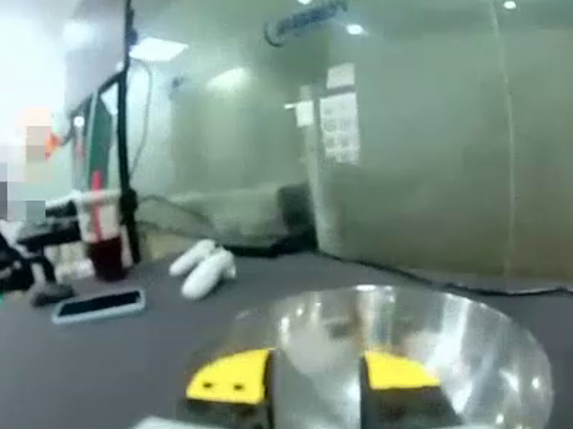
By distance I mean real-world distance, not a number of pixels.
What is the Euclidean distance between point (323, 117) and point (260, 295)? -> Around 384 mm, point to point.
Estimate depth: point (260, 295). -> Looks like 464 mm.
which of point (440, 87) and point (490, 324) does the camera see from farther away -> Point (440, 87) is the farther one.
For point (323, 117) and point (148, 114), which is farther from the camera? -> point (148, 114)
Relative to the camera, is point (386, 104) nearer than point (328, 195)? Reply YES or NO. -> YES
